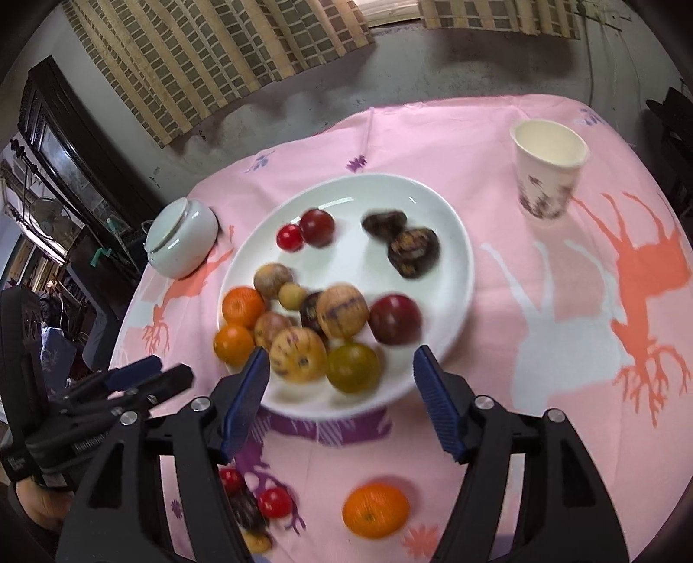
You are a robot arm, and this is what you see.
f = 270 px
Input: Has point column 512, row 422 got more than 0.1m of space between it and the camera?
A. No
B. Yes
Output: A
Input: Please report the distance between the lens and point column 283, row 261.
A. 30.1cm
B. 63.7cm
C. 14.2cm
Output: A
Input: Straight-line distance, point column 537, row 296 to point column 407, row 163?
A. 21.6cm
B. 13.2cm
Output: A
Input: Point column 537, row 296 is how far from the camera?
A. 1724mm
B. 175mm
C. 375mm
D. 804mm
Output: B
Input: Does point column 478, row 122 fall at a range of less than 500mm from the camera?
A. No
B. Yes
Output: B
